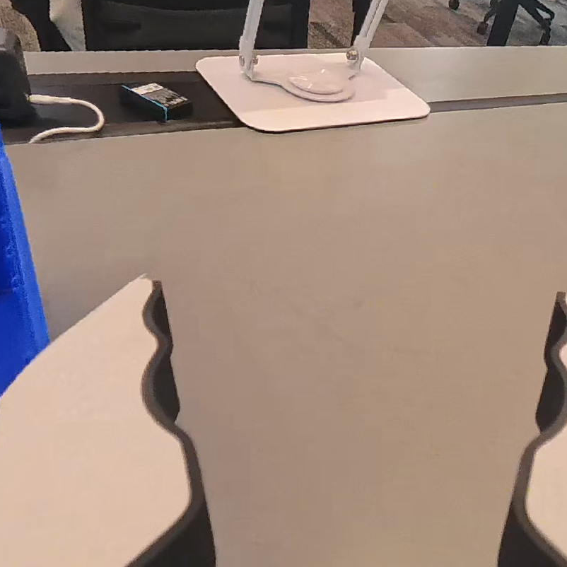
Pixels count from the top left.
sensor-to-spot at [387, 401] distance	329mm
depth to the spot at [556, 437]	76mm
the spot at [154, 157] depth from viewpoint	506mm
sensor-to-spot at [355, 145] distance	563mm
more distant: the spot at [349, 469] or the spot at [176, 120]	the spot at [176, 120]
